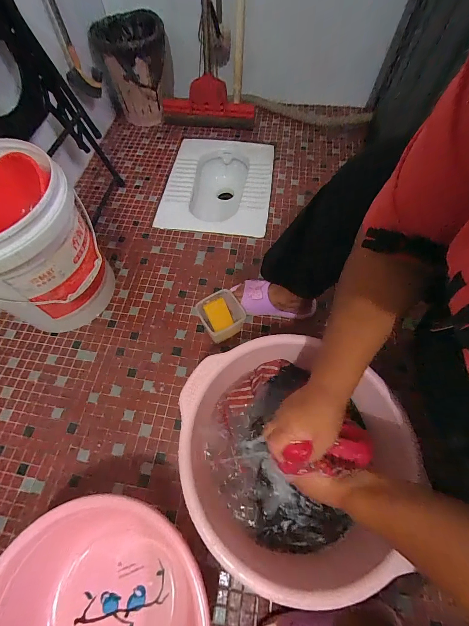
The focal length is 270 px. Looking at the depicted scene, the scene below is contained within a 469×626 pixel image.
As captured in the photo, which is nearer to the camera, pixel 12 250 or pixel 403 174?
pixel 403 174

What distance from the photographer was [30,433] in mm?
616

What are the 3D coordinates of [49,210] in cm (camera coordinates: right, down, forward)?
(-33.2, -18.4, 47.4)

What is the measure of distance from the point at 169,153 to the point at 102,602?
1280 millimetres

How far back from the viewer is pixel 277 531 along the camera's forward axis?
45.4cm

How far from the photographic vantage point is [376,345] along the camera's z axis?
346 millimetres

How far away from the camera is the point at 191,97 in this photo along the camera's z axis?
1065 millimetres

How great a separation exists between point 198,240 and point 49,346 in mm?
530

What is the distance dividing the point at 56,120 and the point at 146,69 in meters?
0.373

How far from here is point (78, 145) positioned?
2.727 ft

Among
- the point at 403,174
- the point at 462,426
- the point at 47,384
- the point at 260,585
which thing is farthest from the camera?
the point at 47,384

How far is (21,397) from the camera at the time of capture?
2.137ft

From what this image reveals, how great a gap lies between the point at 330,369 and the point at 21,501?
0.688 meters

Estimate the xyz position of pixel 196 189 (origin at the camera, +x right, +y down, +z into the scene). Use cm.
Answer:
(-16.2, -51.1, 112.6)

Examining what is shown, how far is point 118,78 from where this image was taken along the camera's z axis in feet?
3.030

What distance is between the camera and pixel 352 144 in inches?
42.58

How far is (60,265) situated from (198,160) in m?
0.764

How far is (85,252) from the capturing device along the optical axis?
613mm

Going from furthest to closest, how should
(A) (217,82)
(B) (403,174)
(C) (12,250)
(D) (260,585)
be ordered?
(A) (217,82)
(C) (12,250)
(D) (260,585)
(B) (403,174)

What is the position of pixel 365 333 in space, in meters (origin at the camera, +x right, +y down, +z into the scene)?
(0.158, 0.025, 0.340)

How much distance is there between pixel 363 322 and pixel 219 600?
570 millimetres

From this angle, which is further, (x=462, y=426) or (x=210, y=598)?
(x=462, y=426)

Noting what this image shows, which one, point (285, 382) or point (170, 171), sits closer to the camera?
point (285, 382)
